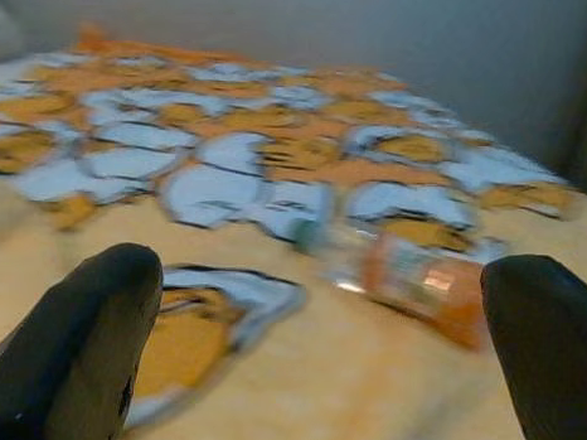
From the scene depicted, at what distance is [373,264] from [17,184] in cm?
38.6

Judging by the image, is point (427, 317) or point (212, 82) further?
point (212, 82)

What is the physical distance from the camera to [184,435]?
268 mm

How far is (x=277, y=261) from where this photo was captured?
0.42 metres

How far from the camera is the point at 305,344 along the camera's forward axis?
1.111 feet

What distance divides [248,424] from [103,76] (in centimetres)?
89.4

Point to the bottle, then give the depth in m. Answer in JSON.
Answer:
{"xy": [413, 280], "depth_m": 0.367}

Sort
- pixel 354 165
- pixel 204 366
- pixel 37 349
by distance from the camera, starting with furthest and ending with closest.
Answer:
pixel 354 165, pixel 204 366, pixel 37 349

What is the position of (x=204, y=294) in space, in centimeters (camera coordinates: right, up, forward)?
(-6.4, -5.4, 37.0)

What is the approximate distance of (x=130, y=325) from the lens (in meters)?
0.09

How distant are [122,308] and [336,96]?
94.4 cm

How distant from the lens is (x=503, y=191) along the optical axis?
0.62 m

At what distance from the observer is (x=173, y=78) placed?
3.373 feet

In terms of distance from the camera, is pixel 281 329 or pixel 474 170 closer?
pixel 281 329

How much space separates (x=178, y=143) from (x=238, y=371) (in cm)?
44.1

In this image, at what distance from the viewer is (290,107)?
0.89 m

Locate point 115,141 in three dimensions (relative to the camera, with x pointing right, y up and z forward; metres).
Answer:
(-0.236, 0.103, 0.675)

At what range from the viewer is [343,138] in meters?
0.76
